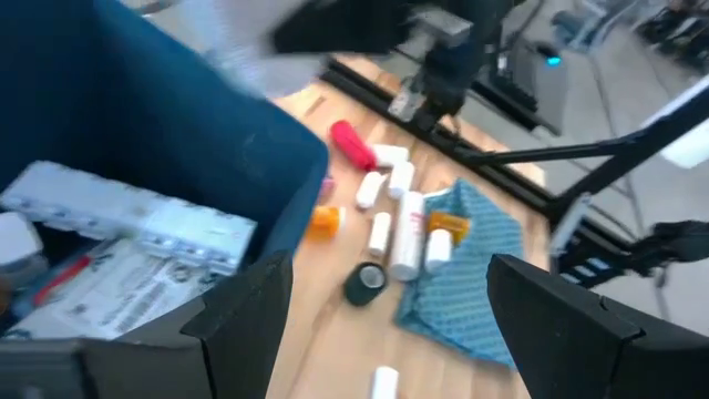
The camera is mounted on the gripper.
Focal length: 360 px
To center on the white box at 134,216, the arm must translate left.
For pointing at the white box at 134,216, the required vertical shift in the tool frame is down.
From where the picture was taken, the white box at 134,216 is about 333 mm away.
